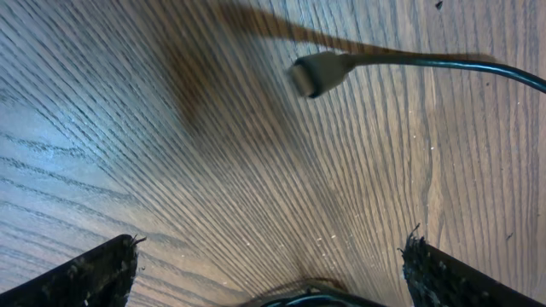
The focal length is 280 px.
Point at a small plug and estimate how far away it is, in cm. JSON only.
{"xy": [319, 71], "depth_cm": 12.2}
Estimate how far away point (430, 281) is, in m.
0.081
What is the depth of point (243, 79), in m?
0.121
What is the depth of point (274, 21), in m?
0.111
